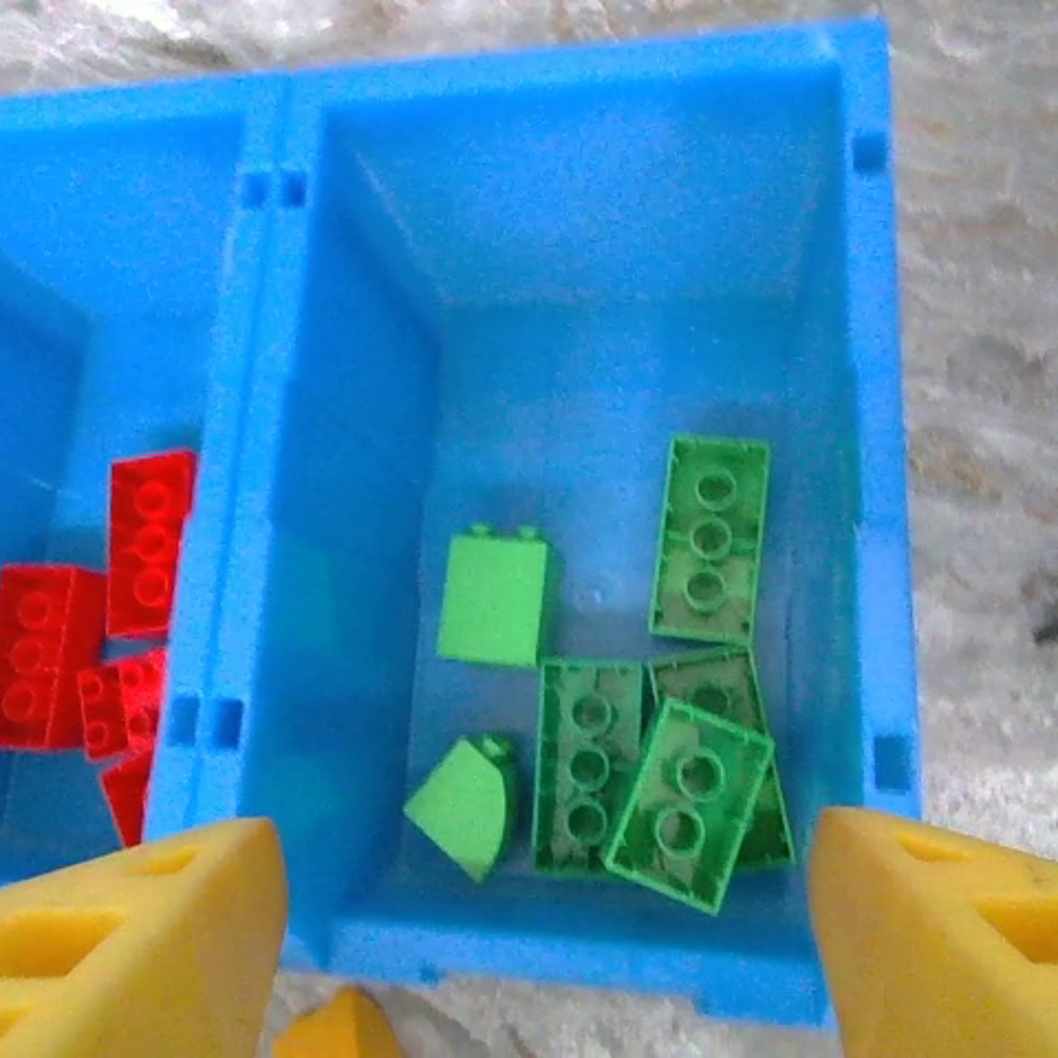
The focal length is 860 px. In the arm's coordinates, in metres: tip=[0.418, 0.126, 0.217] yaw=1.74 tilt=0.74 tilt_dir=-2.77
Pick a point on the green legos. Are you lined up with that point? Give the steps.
Green legos: at (664, 730)
Going straight down, the gripper lands at: (643, 805)
Offset right in the image ≈ 0.006 m
Offset up in the image ≈ 0.020 m
Image right, in the arm's axes = (cos(yaw), sin(yaw)) = (cos(1.74), sin(1.74)) = (-0.168, 0.986)
Image up, in the arm's axes = (-sin(yaw), cos(yaw)) = (-0.986, -0.168)
Move = offset right × image right + offset up × image up = 0.006 × (-0.168, 0.986) + 0.020 × (-0.986, -0.168) = (-0.021, 0.003) m
Goal = tip + move = (0.418, 0.126) + (-0.021, 0.003) = (0.397, 0.129) m
Distance to move = √((-0.021)² + 0.003²) = 0.021 m
Lined up (within 0.02 m)? 0.021 ≥ 0.02, so no
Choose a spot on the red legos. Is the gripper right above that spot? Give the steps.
Red legos: at (51, 640)
Going straight down, the gripper lands at: (643, 805)
Offset right in the image ≈ -0.209 m
Offset up in the image ≈ 0.057 m
Image right, in the arm's axes = (cos(yaw), sin(yaw)) = (cos(1.74), sin(1.74)) = (-0.168, 0.986)
Image up, in the arm's axes = (-sin(yaw), cos(yaw)) = (-0.986, -0.168)
Move = offset right × image right + offset up × image up = -0.209 × (-0.168, 0.986) + 0.057 × (-0.986, -0.168) = (-0.021, -0.216) m
Goal = tip + move = (0.418, 0.126) + (-0.021, -0.216) = (0.397, -0.090) m
Distance to move = √((-0.021)² + (-0.216)²) = 0.217 m
Lined up (within 0.02 m)? 0.217 ≥ 0.02, so no
